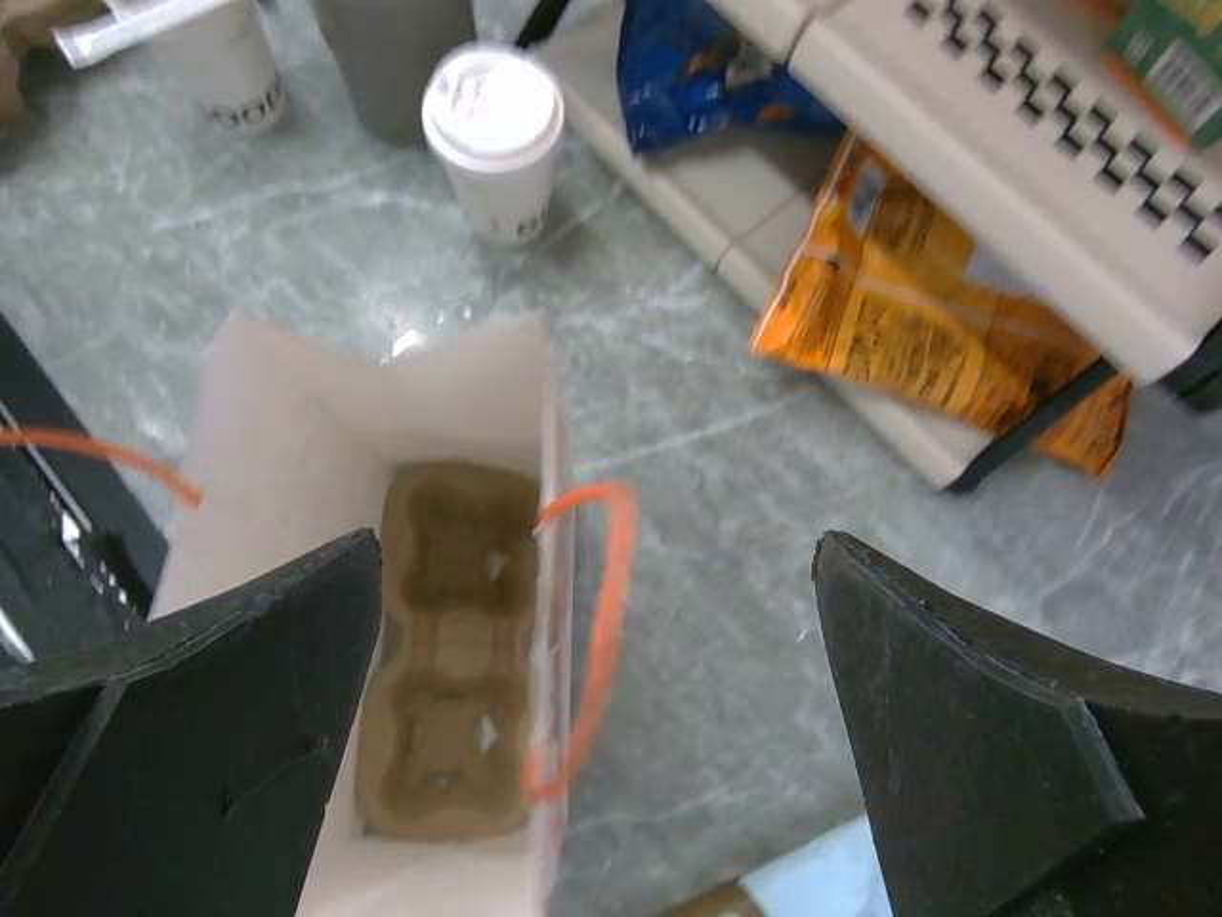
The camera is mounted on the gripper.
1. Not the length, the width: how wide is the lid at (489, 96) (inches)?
Approx. 3.1 inches.
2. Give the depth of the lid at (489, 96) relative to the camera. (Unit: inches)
Approx. 18.5 inches.
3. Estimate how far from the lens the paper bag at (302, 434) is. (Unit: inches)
Approx. 12.7 inches.
